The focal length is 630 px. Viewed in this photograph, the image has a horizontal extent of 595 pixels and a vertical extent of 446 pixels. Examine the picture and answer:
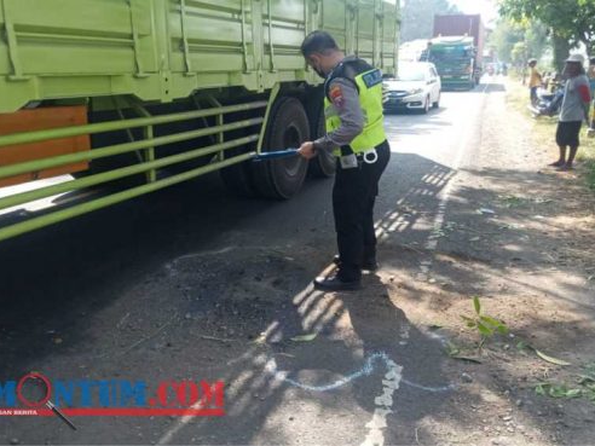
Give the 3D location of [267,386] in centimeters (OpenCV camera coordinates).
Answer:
(-15, 84, 324)

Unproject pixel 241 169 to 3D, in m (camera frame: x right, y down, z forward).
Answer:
(-0.60, -0.57, 6.71)

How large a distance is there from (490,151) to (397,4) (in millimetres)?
3141

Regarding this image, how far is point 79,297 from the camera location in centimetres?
431

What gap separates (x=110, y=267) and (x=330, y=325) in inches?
76.4

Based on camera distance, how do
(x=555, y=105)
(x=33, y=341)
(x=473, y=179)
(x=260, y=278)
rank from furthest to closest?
(x=555, y=105) → (x=473, y=179) → (x=260, y=278) → (x=33, y=341)

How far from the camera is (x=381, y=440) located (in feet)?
9.11

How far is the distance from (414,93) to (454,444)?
599 inches

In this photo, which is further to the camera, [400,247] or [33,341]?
[400,247]

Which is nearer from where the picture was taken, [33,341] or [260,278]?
[33,341]

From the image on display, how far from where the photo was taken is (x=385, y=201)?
23.4 ft

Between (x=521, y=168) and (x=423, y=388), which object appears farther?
(x=521, y=168)

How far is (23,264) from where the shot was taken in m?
4.91

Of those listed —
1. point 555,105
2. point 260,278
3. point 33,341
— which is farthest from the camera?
point 555,105

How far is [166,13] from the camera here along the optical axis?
13.7 ft

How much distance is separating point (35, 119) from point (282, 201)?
374 centimetres

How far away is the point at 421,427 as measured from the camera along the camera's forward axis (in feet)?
9.43

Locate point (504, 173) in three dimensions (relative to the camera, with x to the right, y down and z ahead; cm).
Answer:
(299, -71, 900)

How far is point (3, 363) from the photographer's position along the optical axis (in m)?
3.41

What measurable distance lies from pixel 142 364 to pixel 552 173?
7.16m

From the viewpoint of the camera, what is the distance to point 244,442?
276cm

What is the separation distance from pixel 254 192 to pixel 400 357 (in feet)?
12.0

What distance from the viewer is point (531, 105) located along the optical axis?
61.0ft
